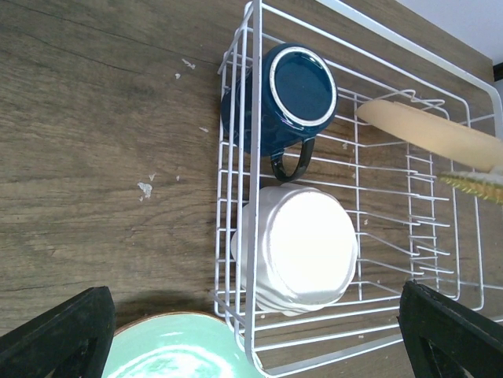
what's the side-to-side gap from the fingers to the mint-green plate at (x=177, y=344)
left by 6.9 cm
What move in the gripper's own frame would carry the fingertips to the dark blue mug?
right by 3.8 cm, then up by 4.1 cm, then forward by 20.6 cm
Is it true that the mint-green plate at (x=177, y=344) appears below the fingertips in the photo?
yes
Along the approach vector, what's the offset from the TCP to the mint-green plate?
11.5 cm
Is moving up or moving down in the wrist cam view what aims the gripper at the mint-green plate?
down
